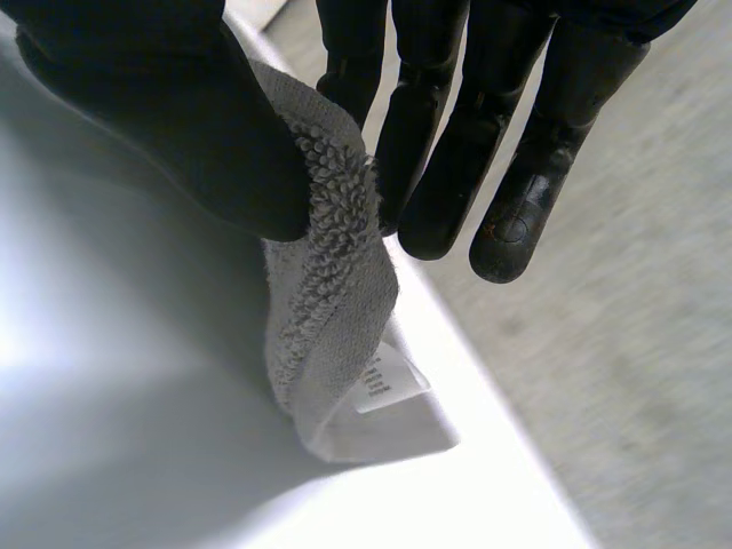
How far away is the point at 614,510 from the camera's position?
56.2 centimetres

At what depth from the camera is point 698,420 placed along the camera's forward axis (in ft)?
1.737

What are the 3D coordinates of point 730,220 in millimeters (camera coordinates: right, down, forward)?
(439, -60, 532)

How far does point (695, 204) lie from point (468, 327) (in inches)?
12.95

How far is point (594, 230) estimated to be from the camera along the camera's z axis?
0.605 metres

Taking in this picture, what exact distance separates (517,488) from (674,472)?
7.59 inches

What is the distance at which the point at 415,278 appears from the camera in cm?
69.4

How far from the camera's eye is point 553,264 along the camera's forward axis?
628 millimetres

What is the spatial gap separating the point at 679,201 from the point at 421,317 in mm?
356

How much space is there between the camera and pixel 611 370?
58.0 cm

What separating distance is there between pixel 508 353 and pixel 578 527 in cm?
23.4

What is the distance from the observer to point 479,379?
64.0cm

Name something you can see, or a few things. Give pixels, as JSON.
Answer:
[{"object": "white label", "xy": [383, 390]}]

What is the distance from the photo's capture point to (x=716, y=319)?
530 millimetres

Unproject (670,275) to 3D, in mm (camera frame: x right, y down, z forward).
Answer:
(385, 5, 557)
